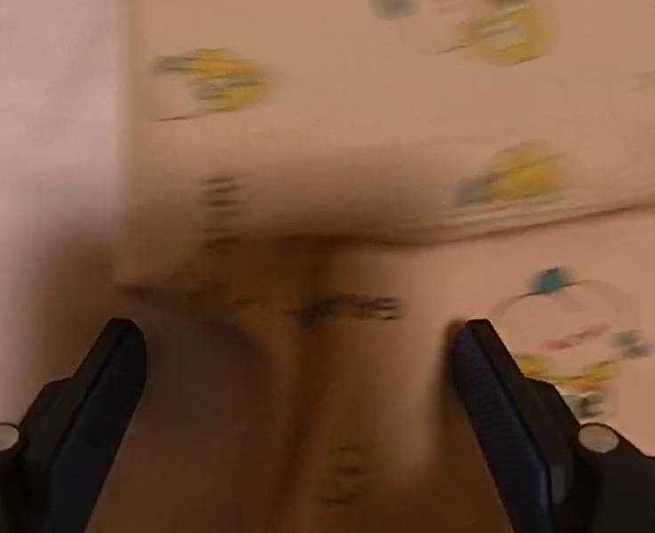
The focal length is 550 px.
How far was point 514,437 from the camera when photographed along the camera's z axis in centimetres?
8.9

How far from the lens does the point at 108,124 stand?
0.14 metres

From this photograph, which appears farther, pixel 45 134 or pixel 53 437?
pixel 45 134

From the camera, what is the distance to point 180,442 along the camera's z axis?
123mm

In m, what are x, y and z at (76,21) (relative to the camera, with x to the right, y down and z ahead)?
(-0.080, -0.076, 0.150)

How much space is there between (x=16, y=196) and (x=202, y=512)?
0.311ft

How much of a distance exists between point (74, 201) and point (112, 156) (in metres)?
0.02

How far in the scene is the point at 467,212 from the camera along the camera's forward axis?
0.13 meters

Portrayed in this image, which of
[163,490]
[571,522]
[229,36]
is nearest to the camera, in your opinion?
[571,522]

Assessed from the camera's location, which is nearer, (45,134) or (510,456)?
(510,456)

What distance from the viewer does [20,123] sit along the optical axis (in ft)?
0.45

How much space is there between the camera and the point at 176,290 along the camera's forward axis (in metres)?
0.13

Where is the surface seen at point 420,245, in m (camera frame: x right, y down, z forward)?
(0.022, -0.005, 0.130)

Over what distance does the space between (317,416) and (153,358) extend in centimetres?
4.2

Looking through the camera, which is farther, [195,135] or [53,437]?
[195,135]

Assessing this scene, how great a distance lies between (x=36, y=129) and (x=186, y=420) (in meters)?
0.09

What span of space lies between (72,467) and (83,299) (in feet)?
0.19

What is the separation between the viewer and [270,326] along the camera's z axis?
0.13 meters

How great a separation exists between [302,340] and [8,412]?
0.248 feet

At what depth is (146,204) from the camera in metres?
0.13

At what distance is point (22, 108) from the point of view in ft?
0.46

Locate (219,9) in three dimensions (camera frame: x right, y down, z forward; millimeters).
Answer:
(-32, -75, 148)

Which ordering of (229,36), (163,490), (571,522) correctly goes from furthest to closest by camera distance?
1. (229,36)
2. (163,490)
3. (571,522)
